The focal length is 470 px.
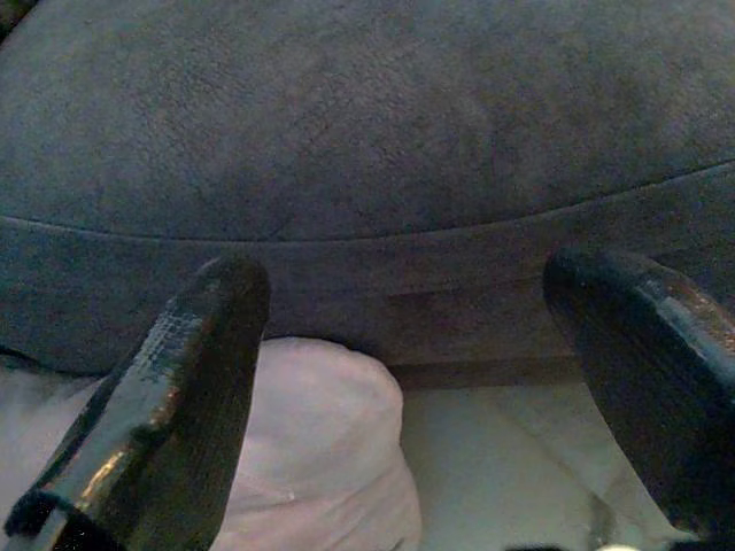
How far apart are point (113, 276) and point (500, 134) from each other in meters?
0.214

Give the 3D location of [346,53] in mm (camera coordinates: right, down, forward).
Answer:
(-11, -112, 232)

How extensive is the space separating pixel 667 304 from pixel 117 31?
0.307 metres

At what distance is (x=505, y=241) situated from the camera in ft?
0.766

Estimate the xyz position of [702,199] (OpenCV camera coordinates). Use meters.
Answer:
(0.166, -0.037, 0.226)

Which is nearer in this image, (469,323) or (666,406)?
(666,406)

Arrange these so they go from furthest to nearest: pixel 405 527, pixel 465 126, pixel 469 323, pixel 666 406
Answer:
pixel 405 527
pixel 469 323
pixel 465 126
pixel 666 406

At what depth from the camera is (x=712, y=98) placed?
0.730ft

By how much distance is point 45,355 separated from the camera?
304mm

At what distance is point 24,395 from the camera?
32.9cm

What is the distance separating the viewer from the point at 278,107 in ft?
0.741

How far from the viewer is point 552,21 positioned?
0.765 feet

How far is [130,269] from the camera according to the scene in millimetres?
245

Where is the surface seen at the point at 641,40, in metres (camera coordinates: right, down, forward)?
(0.138, -0.117, 0.229)

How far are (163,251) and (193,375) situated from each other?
0.643 feet

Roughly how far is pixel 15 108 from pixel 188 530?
271 mm

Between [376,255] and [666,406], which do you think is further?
[376,255]

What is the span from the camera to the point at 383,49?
232mm

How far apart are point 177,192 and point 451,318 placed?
0.530 ft

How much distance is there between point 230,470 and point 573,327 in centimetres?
6.9

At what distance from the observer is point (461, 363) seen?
30.2cm

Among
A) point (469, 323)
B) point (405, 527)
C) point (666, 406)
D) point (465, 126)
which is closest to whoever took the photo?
point (666, 406)

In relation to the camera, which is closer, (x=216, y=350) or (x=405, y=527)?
(x=216, y=350)
